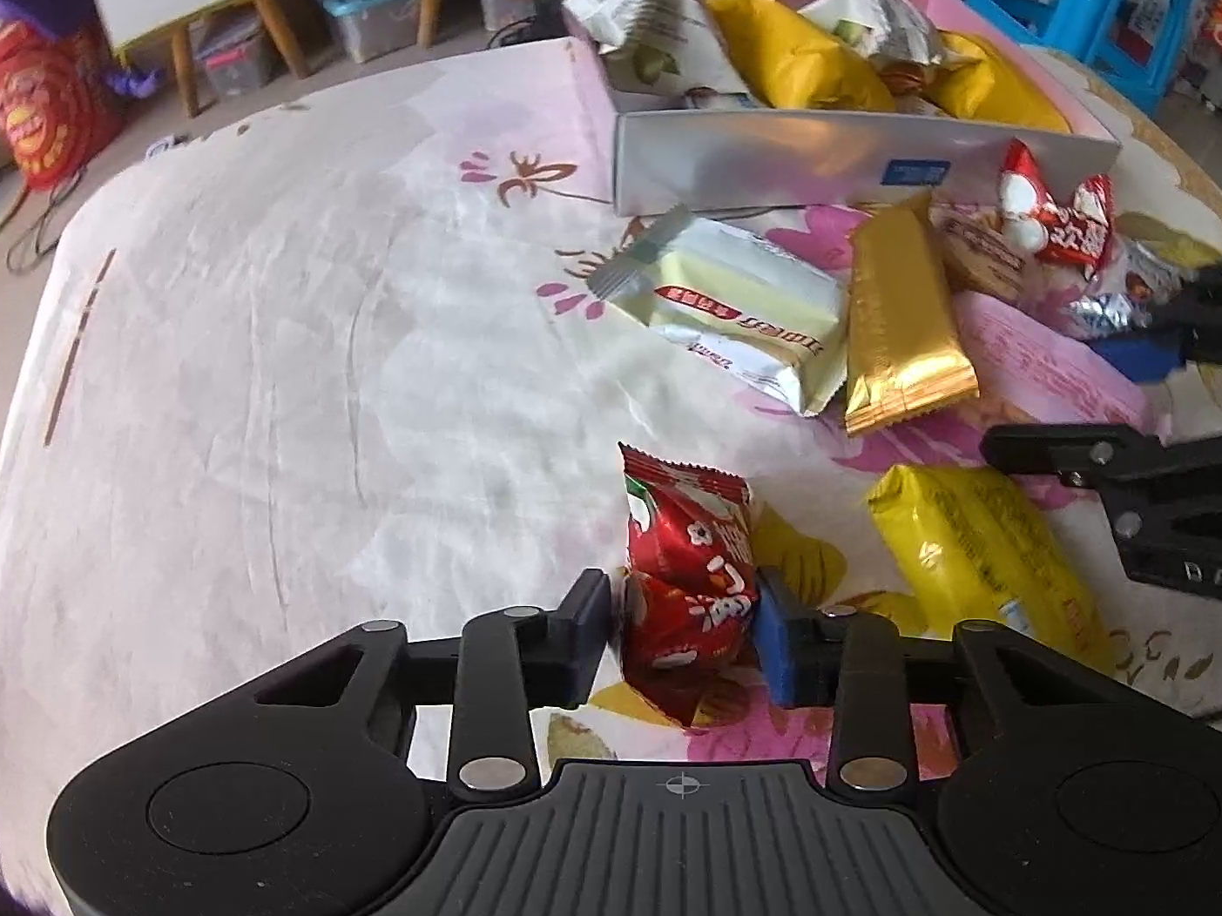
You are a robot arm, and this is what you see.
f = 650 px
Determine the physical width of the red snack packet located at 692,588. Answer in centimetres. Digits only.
3
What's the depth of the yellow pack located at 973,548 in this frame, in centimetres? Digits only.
15
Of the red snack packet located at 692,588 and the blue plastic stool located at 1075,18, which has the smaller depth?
red snack packet
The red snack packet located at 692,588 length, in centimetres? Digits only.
6
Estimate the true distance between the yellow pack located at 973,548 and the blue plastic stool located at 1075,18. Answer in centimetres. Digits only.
113
